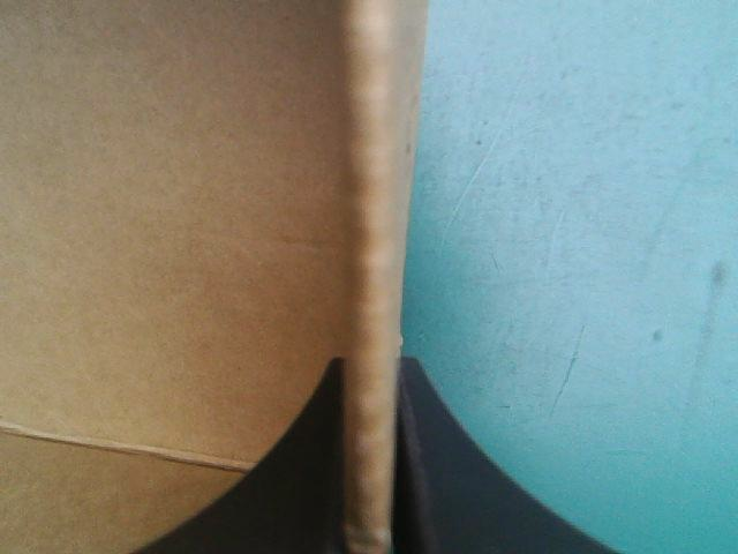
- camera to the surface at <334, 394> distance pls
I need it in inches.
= 4.0
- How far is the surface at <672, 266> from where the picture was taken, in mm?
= 257
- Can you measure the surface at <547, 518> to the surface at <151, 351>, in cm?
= 14.0
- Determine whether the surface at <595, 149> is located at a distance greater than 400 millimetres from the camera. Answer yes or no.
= no
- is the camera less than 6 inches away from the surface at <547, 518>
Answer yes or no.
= yes
